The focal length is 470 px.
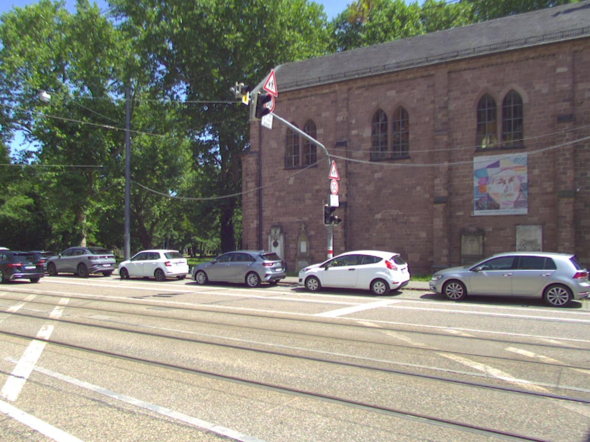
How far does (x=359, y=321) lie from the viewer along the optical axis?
10397mm

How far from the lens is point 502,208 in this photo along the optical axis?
71.1 feet

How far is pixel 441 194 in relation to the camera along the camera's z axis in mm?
22194

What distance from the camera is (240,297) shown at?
1589 cm

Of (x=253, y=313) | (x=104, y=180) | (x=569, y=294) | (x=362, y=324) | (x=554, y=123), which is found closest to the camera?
(x=362, y=324)

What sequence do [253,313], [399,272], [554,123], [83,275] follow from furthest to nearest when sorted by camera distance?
1. [83,275]
2. [554,123]
3. [399,272]
4. [253,313]

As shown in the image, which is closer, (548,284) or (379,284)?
(548,284)

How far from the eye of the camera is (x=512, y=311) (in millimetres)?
13292

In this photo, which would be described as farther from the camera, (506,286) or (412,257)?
(412,257)

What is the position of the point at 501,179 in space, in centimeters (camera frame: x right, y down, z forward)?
(870, -168, 2177)

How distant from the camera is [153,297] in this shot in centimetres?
1527

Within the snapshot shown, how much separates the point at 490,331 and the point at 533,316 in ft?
11.4

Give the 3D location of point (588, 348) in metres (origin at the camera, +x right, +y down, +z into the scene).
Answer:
(4.33, 1.87, 7.67)

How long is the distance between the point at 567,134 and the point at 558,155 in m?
0.84

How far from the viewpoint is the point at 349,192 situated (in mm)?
24187

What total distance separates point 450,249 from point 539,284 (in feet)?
26.8

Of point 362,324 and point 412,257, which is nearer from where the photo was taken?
point 362,324

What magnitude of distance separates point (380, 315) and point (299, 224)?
13.7 meters

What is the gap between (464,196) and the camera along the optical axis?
2223 cm

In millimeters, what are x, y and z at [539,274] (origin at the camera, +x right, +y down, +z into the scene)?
(6766, 1472, 14321)

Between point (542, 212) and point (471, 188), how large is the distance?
284cm

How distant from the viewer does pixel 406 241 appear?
75.6ft

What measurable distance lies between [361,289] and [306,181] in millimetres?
9647
